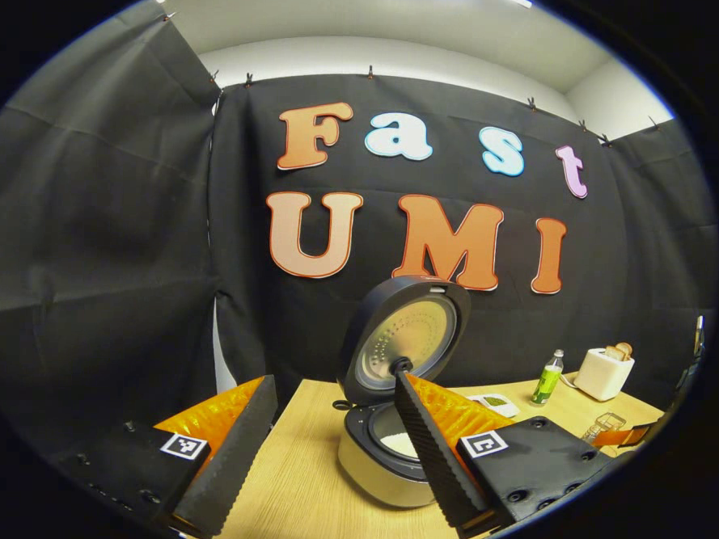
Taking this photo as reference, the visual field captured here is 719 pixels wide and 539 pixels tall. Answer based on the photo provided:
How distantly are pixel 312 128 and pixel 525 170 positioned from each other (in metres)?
0.817

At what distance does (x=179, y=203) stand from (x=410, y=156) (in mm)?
778

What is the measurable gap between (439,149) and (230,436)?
96.3 cm

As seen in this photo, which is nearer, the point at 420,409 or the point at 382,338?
the point at 420,409

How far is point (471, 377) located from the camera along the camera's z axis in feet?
2.622

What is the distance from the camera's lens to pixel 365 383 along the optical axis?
1.241 feet

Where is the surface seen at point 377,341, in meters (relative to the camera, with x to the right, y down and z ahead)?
(0.028, 0.120, 0.368)

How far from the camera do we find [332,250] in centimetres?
81.6

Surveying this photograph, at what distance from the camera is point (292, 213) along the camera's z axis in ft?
2.691

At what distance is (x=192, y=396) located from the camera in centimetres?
64.8

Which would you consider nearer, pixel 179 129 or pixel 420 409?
pixel 420 409

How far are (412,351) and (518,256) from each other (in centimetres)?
62.0

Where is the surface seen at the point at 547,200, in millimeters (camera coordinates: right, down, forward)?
(731, -294, 768)

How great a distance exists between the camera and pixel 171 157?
1.841 ft

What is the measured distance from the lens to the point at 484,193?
0.780 meters

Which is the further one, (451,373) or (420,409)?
(451,373)

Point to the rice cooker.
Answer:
(382, 462)

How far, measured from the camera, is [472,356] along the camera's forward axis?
2.617ft

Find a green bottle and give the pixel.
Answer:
[547, 379]

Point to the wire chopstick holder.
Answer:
(603,427)
